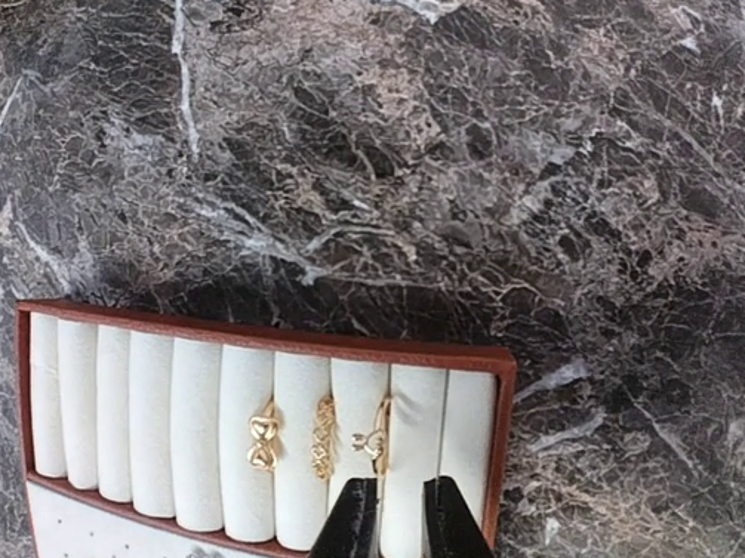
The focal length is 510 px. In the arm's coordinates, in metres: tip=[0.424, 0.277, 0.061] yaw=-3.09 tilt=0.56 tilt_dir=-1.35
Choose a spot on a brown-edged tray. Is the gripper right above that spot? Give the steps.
Brown-edged tray: at (495, 361)
Spot straight below the gripper: (410, 461)
Offset right in the image ≈ 0.020 m
Offset up in the image ≈ 0.026 m
Image right, in the arm's axes = (cos(yaw), sin(yaw)) = (cos(-3.09), sin(-3.09)) = (-0.999, -0.052)
Image up, in the arm's axes = (-sin(yaw), cos(yaw)) = (0.052, -0.999)
Move = offset right × image right + offset up × image up = 0.020 × (-0.999, -0.052) + 0.026 × (0.052, -0.999) = (-0.019, -0.027) m
New position = tip + move = (0.424, 0.277) + (-0.019, -0.027) = (0.405, 0.250) m
Length of the move = √((-0.019)² + (-0.027)²) = 0.033 m
Lined up (within 0.02 m)? 0.033 ≥ 0.02, so no
